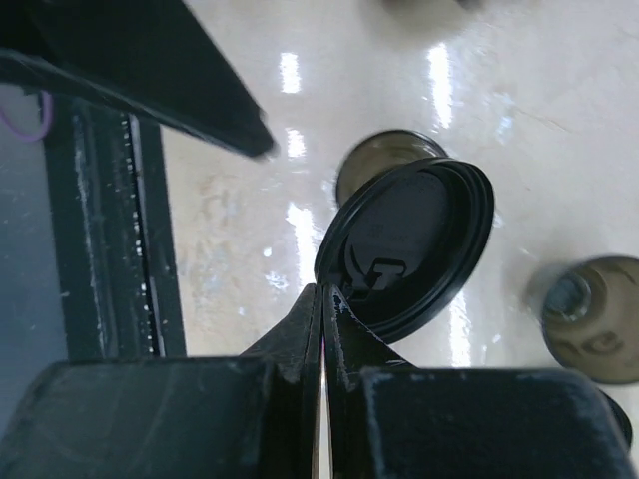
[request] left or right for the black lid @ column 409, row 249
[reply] right
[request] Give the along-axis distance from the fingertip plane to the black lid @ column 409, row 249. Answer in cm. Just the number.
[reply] 3.1
